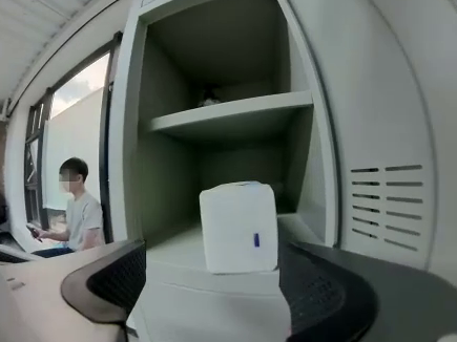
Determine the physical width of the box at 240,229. Looks like 7.6 cm.
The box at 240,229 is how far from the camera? Roughly 15.1 cm from the viewpoint.
